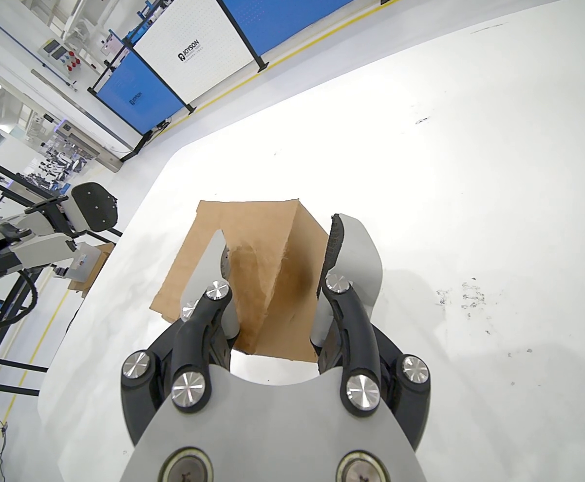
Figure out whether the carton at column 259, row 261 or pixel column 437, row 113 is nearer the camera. the carton at column 259, row 261
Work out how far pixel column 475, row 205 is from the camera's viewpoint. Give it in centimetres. 15.6 cm
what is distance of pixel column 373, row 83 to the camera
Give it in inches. 11.1 in
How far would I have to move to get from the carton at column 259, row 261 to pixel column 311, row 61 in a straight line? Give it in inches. 100.4 in
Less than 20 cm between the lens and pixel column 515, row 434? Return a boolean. true
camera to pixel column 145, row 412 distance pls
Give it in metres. 0.060 m
